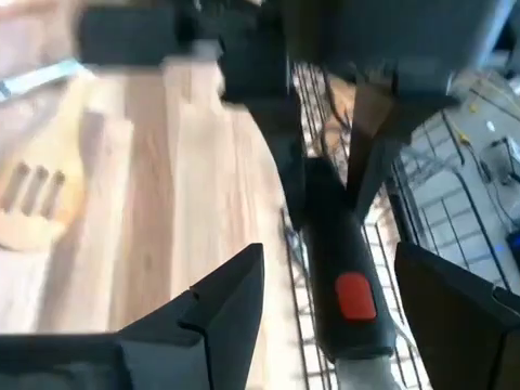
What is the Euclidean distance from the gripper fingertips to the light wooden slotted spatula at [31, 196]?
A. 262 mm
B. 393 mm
A.

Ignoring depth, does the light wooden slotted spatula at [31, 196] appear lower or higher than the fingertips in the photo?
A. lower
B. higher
B.

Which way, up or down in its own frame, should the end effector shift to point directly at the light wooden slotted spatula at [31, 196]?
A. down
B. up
A.

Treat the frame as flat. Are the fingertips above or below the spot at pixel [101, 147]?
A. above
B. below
B.

